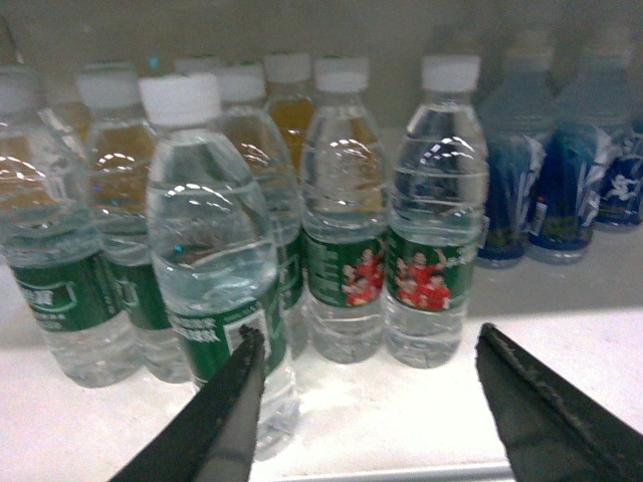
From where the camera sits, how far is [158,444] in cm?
6.6

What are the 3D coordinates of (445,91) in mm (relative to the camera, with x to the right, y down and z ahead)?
(66, -90, 227)

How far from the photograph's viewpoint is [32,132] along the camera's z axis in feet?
0.754

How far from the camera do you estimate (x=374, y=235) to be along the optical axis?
0.871 feet

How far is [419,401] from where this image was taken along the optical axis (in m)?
0.291

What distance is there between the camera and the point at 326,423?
279mm

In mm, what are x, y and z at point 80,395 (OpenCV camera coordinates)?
(-193, 114, 304)

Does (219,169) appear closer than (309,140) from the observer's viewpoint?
Yes

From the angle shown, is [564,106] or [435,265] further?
[564,106]

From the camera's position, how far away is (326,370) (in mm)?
321

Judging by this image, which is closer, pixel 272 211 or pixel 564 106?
pixel 272 211

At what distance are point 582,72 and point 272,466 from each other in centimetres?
41.9

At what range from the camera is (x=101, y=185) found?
236 millimetres

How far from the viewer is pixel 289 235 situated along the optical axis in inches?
10.64

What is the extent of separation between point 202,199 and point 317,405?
18.7cm

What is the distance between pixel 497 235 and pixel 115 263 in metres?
0.352

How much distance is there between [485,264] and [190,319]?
33.9cm
